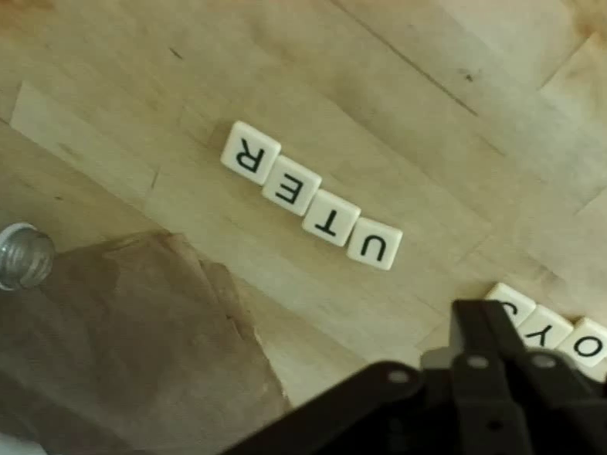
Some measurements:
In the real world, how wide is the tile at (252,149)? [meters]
Around 0.019 m across.
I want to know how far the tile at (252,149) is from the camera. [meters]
About 0.211 m from the camera.
